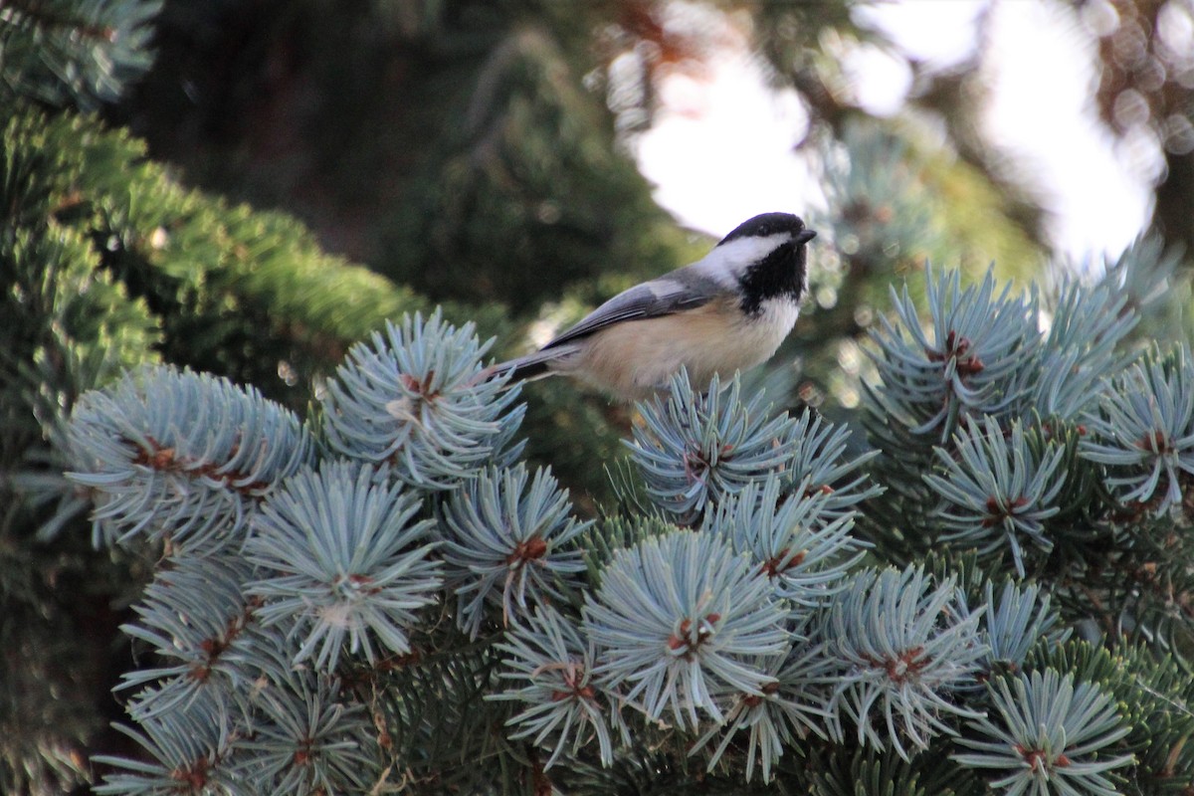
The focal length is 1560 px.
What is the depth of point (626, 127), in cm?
63.1
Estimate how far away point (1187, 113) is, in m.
0.644
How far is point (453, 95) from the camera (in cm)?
58.8
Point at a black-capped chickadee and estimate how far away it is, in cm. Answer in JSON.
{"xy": [689, 317], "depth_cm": 57.5}
